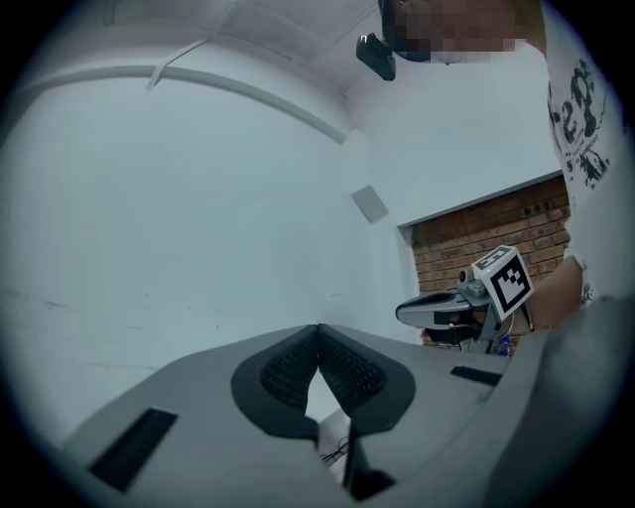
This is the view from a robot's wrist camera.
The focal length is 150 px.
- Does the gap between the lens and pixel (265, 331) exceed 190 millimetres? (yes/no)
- Yes
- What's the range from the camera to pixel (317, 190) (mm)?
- Approx. 748 millimetres
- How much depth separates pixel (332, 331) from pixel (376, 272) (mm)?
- Approx. 818 millimetres
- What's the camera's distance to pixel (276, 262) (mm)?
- Approx. 538 millimetres
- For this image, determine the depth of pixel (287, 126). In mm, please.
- Approx. 724 millimetres
